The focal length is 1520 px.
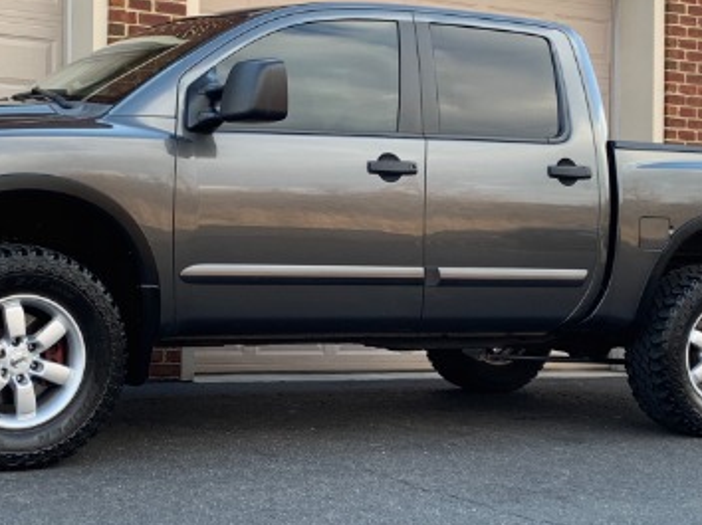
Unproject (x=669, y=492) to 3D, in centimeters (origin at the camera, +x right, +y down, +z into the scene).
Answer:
(121, 87, 585)

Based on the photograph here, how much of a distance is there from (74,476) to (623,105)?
679 centimetres

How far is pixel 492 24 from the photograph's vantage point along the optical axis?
692 centimetres

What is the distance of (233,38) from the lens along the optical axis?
6.19 metres

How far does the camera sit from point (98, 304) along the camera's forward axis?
567 cm

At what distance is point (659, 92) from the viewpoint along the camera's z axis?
1107 centimetres

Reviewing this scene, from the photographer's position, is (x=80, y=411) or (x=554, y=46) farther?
(x=554, y=46)

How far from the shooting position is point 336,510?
521cm

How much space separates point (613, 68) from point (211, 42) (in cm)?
588

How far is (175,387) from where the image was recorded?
867 cm

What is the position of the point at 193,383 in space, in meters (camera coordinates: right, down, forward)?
(-0.93, 0.71, 8.94)

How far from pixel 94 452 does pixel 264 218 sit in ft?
3.85

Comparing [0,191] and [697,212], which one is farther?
[697,212]

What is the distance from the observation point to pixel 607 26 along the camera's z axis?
448 inches

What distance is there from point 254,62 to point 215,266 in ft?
2.69

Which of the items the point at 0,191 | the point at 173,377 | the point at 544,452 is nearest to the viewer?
the point at 0,191

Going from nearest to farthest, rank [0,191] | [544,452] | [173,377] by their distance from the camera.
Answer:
1. [0,191]
2. [544,452]
3. [173,377]

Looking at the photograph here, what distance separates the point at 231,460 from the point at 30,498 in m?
1.10

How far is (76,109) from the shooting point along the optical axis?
19.4 ft

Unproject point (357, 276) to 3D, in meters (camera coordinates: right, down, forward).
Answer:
(0.03, 0.06, 6.23)

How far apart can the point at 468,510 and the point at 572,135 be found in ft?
7.22

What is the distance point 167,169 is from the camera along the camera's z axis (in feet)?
19.1
